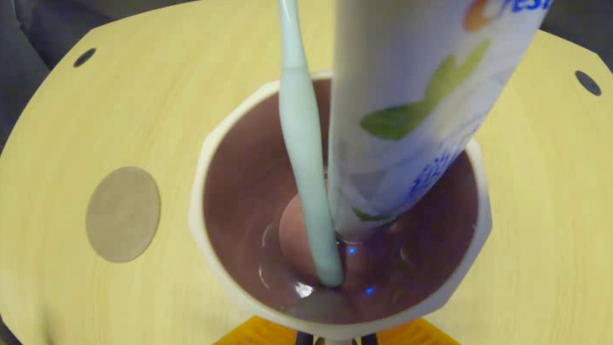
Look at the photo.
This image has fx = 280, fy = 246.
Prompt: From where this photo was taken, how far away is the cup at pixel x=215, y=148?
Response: That's 7.9 cm.

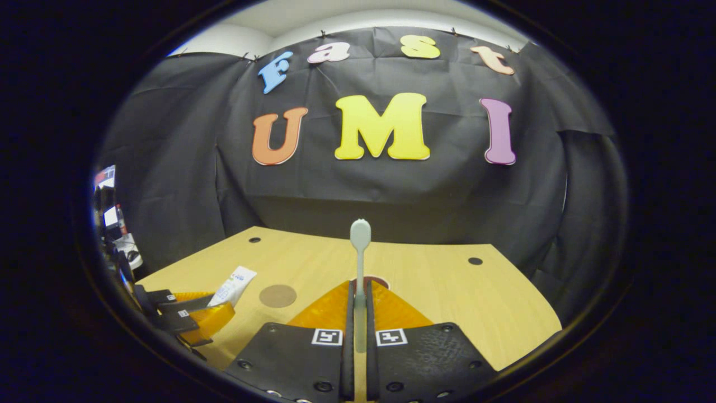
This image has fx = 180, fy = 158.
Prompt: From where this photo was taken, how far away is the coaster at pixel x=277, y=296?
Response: That's 34.1 cm.

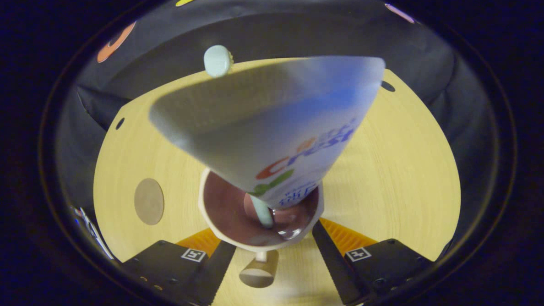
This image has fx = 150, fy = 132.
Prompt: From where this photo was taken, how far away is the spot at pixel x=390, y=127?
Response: That's 20.3 cm.

